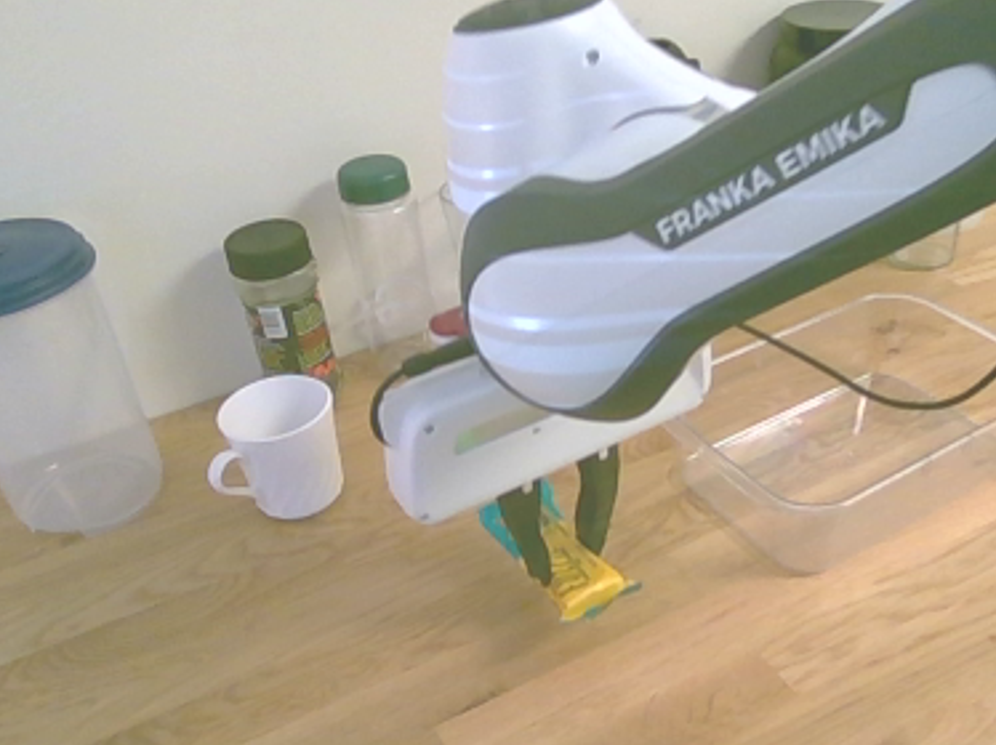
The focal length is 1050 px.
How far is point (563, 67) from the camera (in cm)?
43.7
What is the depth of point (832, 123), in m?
0.298
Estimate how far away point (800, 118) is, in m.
0.303
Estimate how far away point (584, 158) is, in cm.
40.2
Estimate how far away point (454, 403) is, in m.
0.529
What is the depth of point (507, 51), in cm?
43.5
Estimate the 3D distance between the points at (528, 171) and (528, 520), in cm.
22.6
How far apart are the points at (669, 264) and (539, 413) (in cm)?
23.3
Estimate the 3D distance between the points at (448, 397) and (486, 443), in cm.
3.9
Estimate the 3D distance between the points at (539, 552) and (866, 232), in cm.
36.6
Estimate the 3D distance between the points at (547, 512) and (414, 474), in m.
0.106
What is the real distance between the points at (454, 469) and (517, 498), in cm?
6.1
